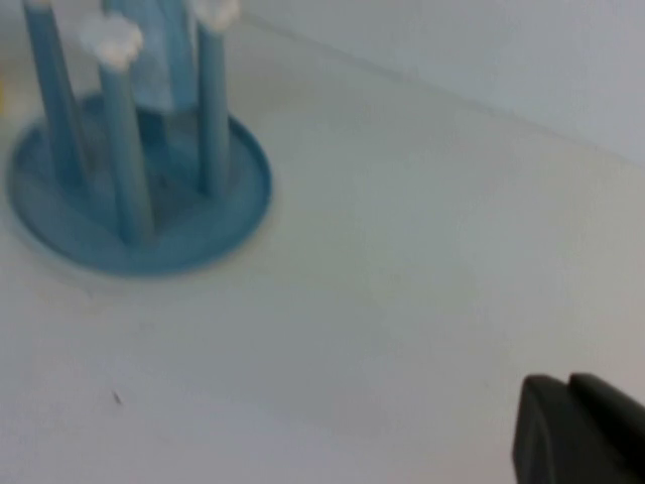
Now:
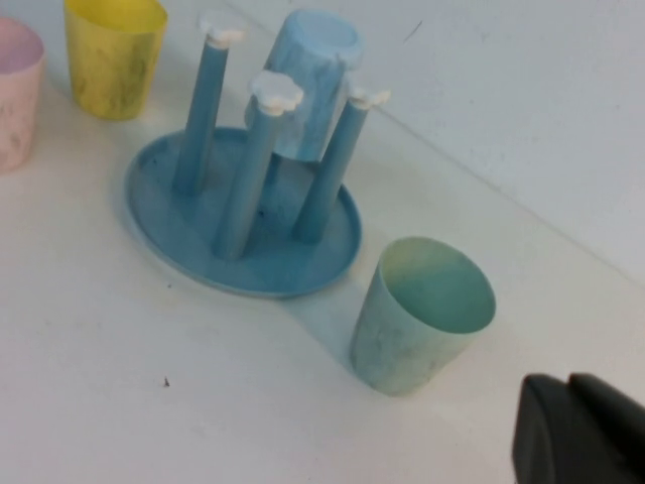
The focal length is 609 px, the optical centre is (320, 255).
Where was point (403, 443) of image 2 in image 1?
[365, 370]
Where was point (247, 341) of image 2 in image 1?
[185, 319]
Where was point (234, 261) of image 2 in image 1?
[151, 242]
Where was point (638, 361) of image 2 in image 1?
[579, 221]
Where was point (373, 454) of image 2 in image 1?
[337, 390]
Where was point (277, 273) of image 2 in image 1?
[200, 241]
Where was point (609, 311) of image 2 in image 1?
[541, 180]
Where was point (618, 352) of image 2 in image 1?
[558, 218]
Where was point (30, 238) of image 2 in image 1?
out of view
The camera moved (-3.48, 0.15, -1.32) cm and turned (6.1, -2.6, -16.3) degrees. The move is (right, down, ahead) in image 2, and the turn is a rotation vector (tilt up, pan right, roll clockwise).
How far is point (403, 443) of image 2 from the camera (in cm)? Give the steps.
In image 1: (365, 370)
Lens distortion: small
Without the rotation = (365, 370) rotated by (-6.1, 2.6, 16.3) degrees = (350, 451)
Disparity in x = 350 - 403 = -53 px
Pixels from centre = 350 - 320 = 30 px
Depth = (focal length * move right - pixels from centre * move ahead) / disparity = (609 * (-3.48) - 30 * (-1.32)) / (-53) = (-2119.32 - (-39.6)) / (-53) = -2079.72 / (-53) = 39.2 cm
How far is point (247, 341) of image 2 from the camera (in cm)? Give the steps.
In image 1: (185, 319)
Lens distortion: small
Without the rotation = (185, 319) rotated by (-6.1, 2.6, 16.3) degrees = (190, 347)
Disparity in x = 190 - 247 = -57 px
Pixels from centre = 190 - 320 = -130 px
Depth = (focal length * move right - pixels from centre * move ahead) / disparity = (609 * (-3.48) - (-130) * (-1.32)) / (-57) = (-2119.32 - 171.6) / (-57) = -2290.92 / (-57) = 40.2 cm
